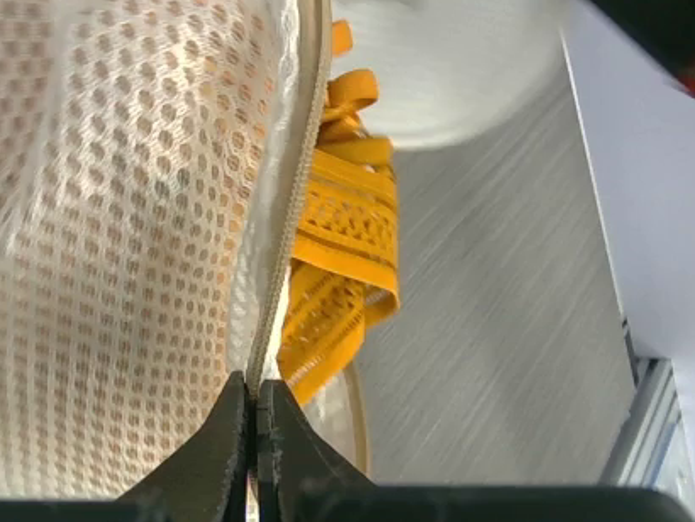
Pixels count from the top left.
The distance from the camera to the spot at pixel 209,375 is 6 inches.
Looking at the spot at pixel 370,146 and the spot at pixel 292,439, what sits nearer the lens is the spot at pixel 292,439.
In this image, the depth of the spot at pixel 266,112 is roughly 6 inches.
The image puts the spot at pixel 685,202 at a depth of 26 inches.
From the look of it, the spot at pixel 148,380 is 6 inches from the camera.
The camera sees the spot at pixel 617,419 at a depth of 24 inches.
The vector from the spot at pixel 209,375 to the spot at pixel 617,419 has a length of 21 inches.
